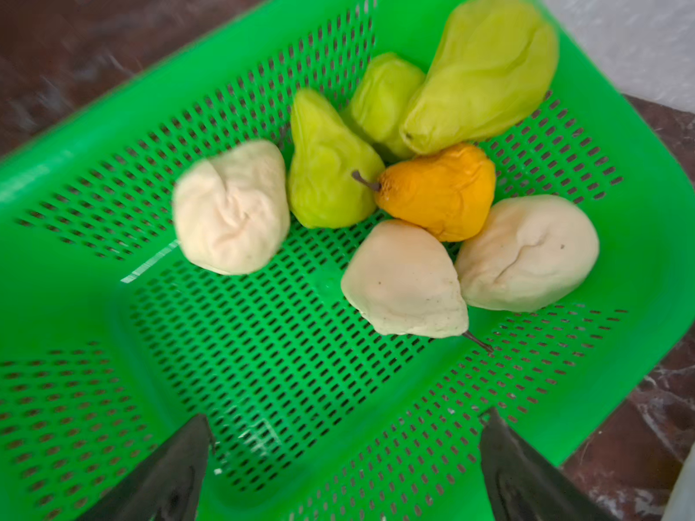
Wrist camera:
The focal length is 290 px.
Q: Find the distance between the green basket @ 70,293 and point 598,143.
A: around 348 millimeters
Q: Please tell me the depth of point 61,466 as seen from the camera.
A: around 146 millimeters
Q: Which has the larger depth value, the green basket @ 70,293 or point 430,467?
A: the green basket @ 70,293
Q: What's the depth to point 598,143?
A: around 181 millimeters
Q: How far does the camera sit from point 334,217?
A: around 190 millimeters
